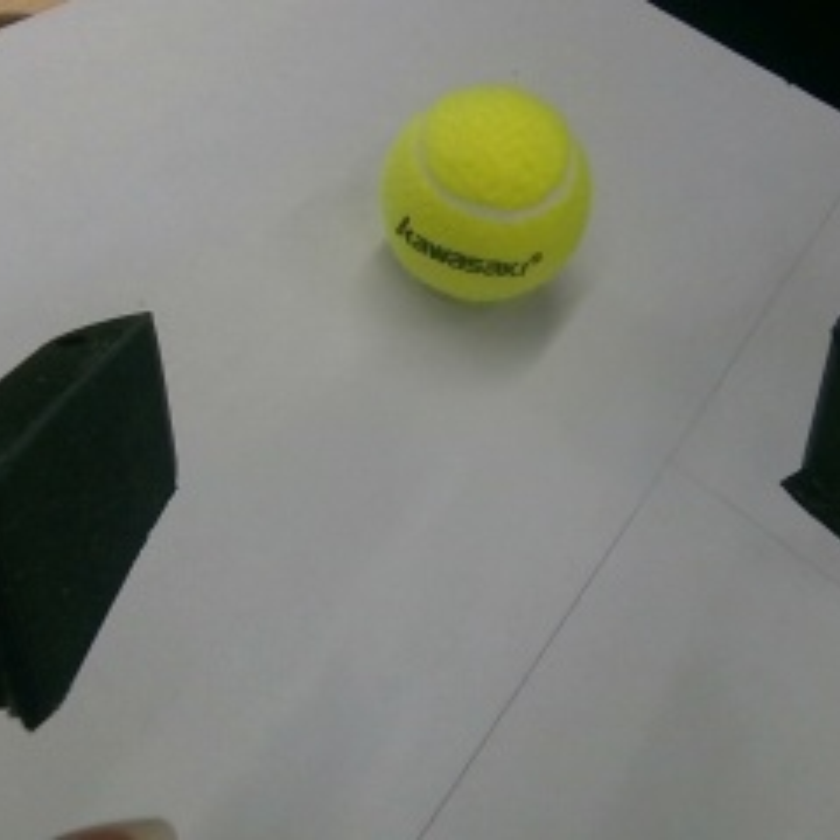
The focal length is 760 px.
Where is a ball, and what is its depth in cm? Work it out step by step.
Location: (488, 169)
Edge pixels: (486, 89), (486, 299)
Apparent size = 299 − 89 = 210 px
Physical size ≈ 6.2 cm
Depth = focal length × physical size ÷ apparent size = 760 × 6.2 ÷ 210 = 22.4 cm
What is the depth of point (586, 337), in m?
0.269
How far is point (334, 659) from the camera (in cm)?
19.4
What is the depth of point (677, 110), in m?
0.356
